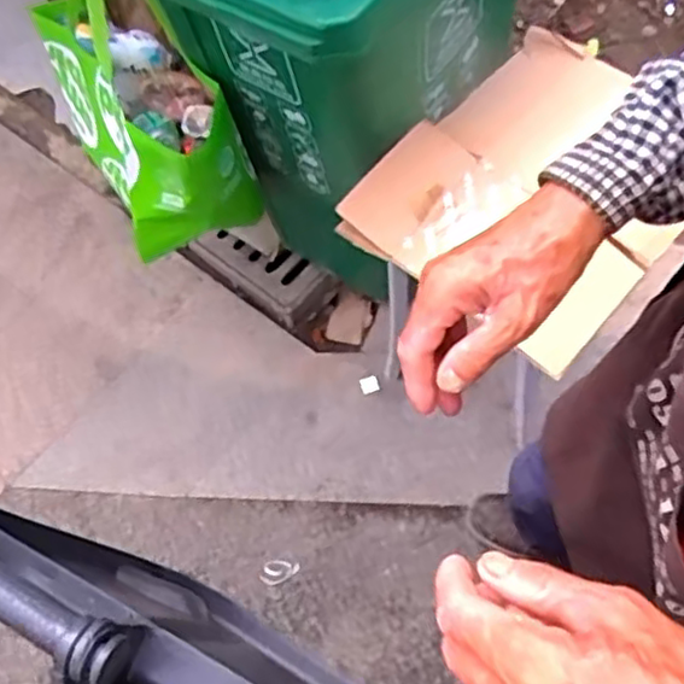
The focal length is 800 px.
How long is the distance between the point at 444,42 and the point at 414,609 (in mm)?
852

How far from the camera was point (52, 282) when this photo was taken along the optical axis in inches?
62.47

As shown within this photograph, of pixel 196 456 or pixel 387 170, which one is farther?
pixel 196 456

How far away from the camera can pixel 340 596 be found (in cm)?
131.6

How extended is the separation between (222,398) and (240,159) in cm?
48.1

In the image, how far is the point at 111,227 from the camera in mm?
1639

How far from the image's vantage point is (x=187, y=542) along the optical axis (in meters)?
1.378

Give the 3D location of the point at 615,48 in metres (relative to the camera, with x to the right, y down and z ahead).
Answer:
(0.560, -0.605, 1.688)

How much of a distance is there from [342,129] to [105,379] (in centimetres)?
70.0

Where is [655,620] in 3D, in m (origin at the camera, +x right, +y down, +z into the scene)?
(0.124, 0.111, 0.339)

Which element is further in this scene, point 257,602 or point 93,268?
point 93,268

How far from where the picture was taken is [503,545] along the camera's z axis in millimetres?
1306

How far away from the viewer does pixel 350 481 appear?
1.413m

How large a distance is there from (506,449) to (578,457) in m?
0.694

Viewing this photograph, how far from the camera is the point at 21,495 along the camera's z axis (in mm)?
1423

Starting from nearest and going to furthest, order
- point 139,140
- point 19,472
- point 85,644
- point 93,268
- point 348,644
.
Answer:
point 85,644 → point 139,140 → point 348,644 → point 19,472 → point 93,268

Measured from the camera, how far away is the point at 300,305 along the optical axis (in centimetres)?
160.1

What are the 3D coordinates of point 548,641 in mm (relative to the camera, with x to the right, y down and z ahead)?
(80, 117, 326)

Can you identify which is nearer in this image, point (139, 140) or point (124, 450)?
point (139, 140)

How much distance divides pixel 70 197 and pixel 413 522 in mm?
982

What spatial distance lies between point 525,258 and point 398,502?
3.263 ft

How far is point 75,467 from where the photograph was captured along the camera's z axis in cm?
143.7

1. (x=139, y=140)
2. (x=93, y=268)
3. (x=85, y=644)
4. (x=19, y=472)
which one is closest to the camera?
(x=85, y=644)
